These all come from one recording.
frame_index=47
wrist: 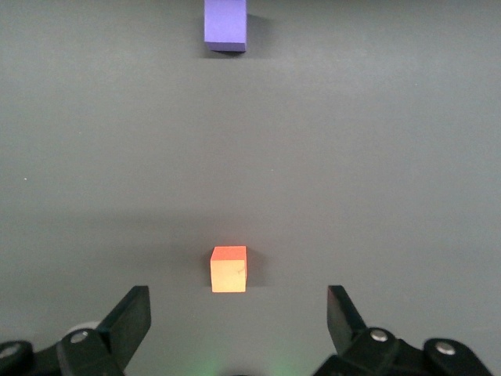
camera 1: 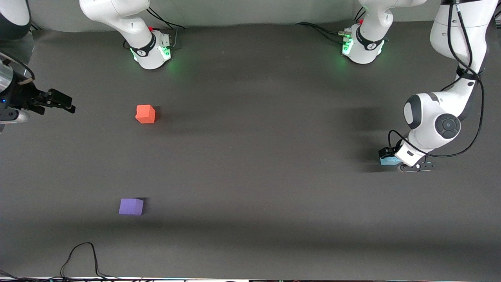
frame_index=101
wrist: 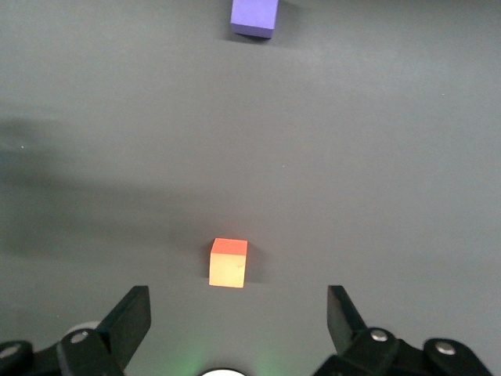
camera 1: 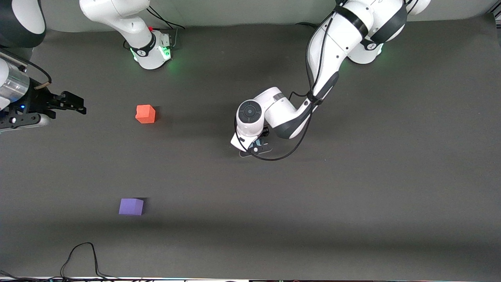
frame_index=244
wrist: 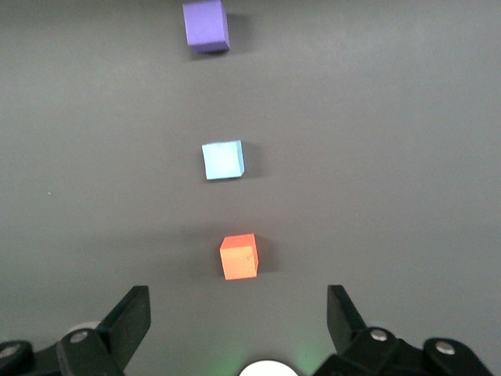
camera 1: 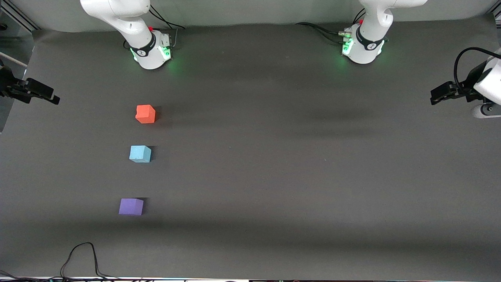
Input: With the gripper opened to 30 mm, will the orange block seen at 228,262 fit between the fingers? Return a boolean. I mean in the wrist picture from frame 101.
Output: False
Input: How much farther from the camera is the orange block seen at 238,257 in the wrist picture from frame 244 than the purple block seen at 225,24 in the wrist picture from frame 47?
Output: 113 mm.
